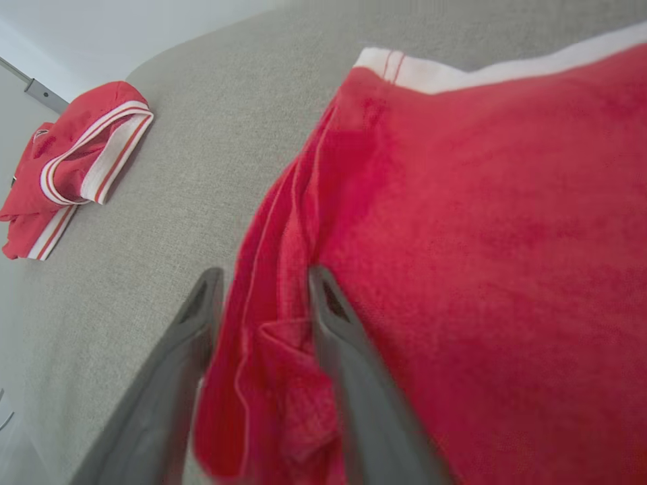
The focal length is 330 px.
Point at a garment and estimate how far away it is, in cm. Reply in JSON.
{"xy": [79, 147], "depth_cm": 32.4}
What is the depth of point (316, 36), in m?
0.23
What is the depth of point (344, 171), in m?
0.13
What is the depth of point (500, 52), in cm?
14.5
